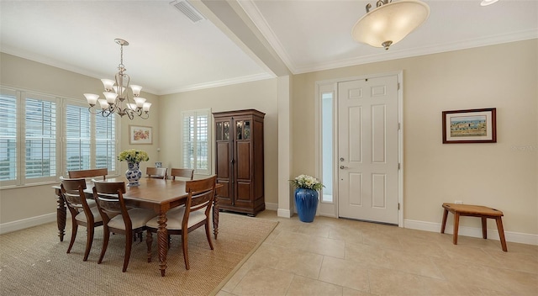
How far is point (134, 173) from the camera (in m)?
2.668
